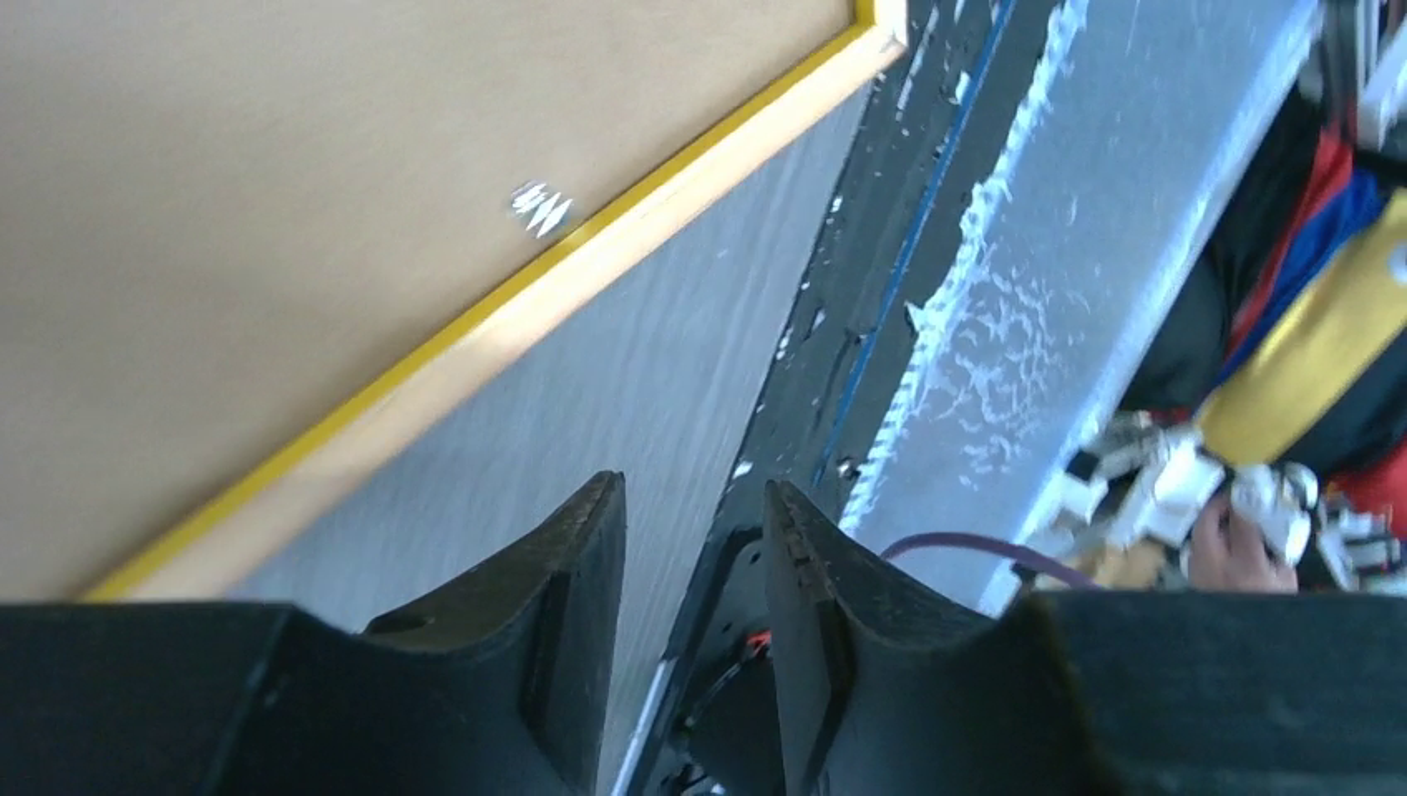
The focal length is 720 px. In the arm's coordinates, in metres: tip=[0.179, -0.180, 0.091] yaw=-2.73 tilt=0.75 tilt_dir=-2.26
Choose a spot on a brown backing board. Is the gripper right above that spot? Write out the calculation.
Brown backing board: at (271, 156)
Where the gripper would land: (514, 352)
Error right in the picture ≈ -0.046 m
Error up in the picture ≈ 0.062 m
Picture right, in the arm's axes = (cos(yaw), sin(yaw)) = (cos(-2.73), sin(-2.73)) = (-0.916, -0.400)
Picture up, in the arm's axes = (-sin(yaw), cos(yaw)) = (0.400, -0.916)
Move = error right × picture right + error up × picture up = -0.046 × (-0.916, -0.400) + 0.062 × (0.400, -0.916) = (0.067, -0.038) m
Goal = tip + move = (0.179, -0.180) + (0.067, -0.038) = (0.246, -0.218) m
Distance to move = √(0.067² + (-0.038)²) = 0.077 m
Lined up (within 0.02 m)? 0.077 ≥ 0.02, so no
